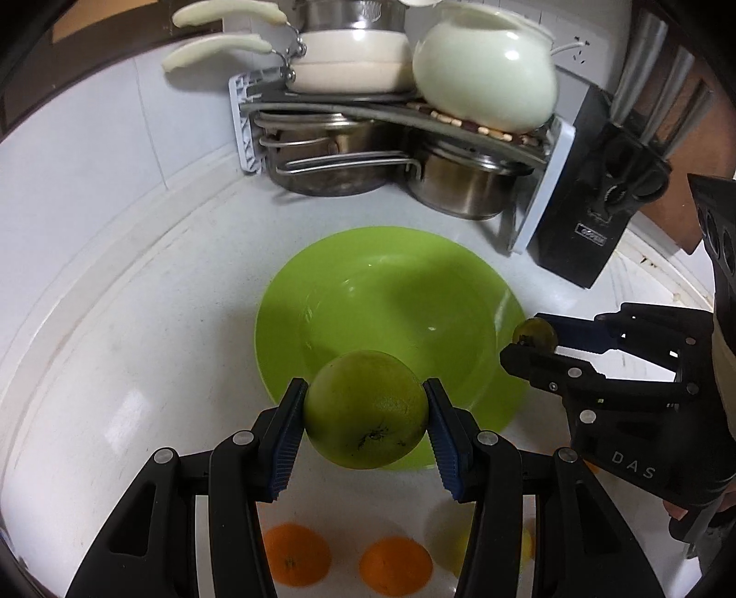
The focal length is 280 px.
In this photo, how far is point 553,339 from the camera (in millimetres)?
135

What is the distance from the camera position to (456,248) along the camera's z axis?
0.266 m

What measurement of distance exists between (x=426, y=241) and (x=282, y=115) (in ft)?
0.705

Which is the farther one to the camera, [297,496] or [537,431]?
[537,431]

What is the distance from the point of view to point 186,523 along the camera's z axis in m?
0.050

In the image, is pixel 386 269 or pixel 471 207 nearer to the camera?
pixel 386 269

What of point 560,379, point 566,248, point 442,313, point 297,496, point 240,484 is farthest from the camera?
point 566,248

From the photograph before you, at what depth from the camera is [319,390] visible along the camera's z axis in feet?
0.334

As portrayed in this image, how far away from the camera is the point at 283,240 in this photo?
29.3 centimetres

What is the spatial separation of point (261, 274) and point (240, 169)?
0.234 metres

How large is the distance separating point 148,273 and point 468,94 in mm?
380

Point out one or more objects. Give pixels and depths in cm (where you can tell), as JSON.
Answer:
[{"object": "yellow fruit", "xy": [461, 549]}, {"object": "lime-green plate", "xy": [368, 285], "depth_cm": 25.0}, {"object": "large green citrus fruit", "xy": [365, 410], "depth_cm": 9.4}, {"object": "small fruit", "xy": [535, 334], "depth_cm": 13.5}, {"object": "corner rack", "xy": [387, 115], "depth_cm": 23.0}, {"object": "black knife block", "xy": [594, 216], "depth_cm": 21.9}]

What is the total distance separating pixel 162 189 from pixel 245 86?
177 millimetres

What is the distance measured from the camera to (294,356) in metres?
0.197

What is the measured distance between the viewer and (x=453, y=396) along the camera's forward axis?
0.193 metres

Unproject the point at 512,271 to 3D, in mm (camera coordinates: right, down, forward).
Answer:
(164, -46, 283)

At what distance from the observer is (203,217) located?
1.049 ft

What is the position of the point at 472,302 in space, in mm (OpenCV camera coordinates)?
(96, -9, 240)
